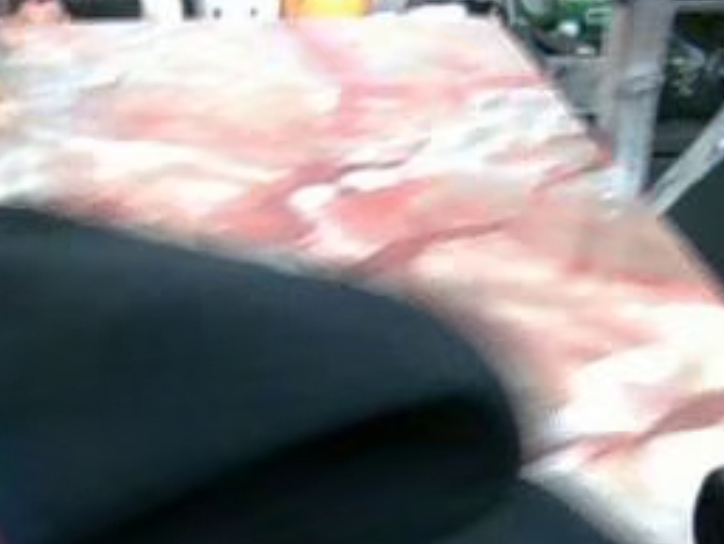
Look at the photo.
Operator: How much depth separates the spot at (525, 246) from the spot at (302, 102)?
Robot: About 182 millimeters
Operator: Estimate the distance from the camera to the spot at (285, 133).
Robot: About 570 millimeters
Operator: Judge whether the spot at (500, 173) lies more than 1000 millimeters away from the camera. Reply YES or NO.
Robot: NO
